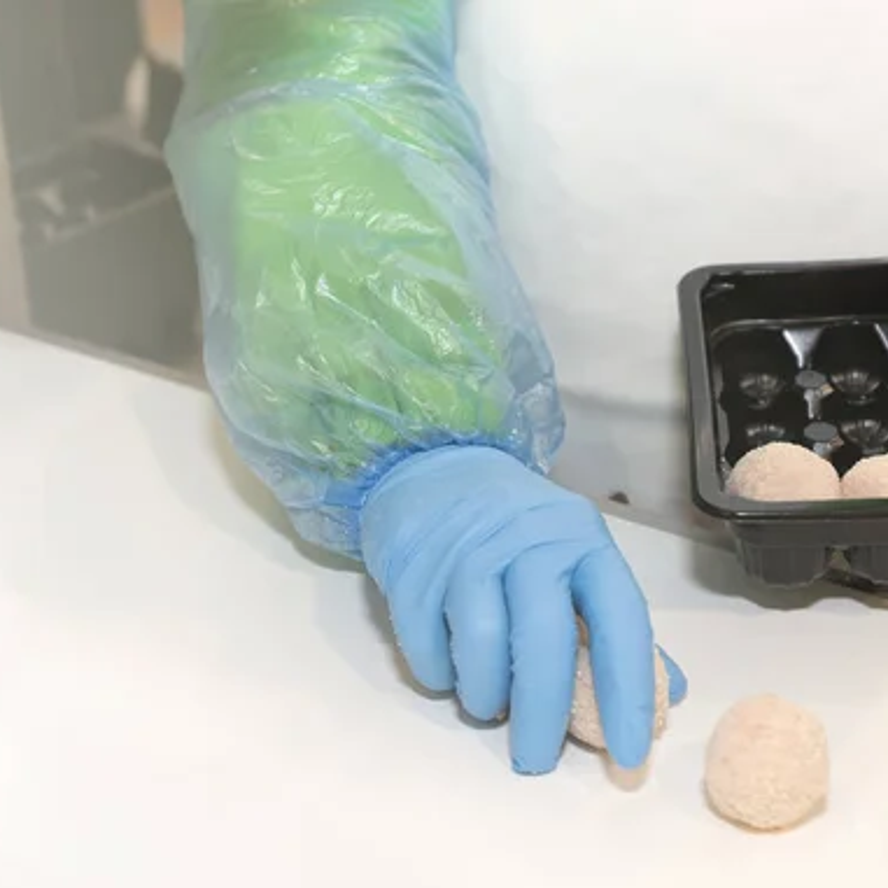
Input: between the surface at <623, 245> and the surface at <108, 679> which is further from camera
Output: the surface at <623, 245>
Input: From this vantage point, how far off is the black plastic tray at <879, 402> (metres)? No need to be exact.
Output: 0.92 m
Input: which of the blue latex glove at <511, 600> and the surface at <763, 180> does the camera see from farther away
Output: the surface at <763, 180>
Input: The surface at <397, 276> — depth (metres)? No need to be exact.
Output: 0.88 m
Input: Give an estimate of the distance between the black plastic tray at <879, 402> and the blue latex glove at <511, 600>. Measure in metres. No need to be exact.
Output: 0.19 m
